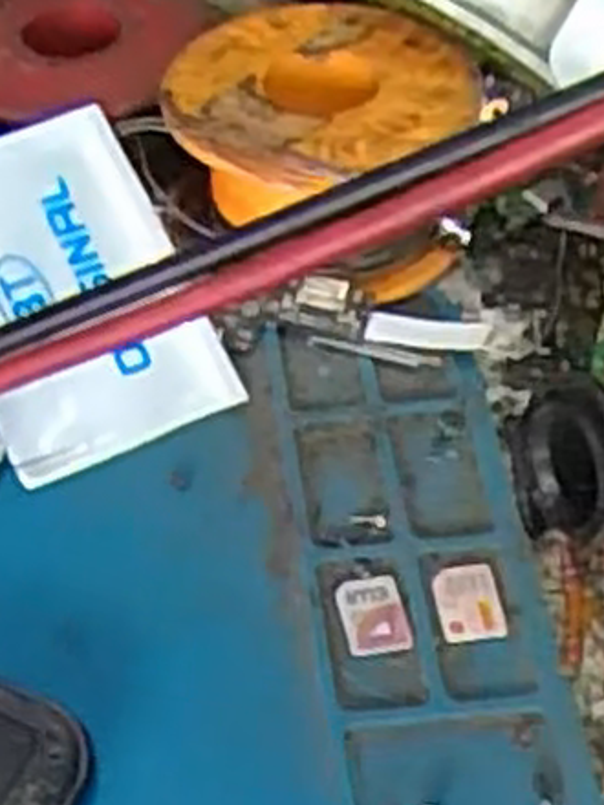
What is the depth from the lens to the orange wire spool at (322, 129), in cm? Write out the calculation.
Edge pixels: (161, 112), (483, 112)
Physical size across the line of sight ≈ 5.8 cm
Size in pixels = 483 - 161 = 322 px
Focal length ≈ 1390 px
Distance = focal length · physical size / size in pixels = 1390 · 5.8 / 322 = 25.0 cm
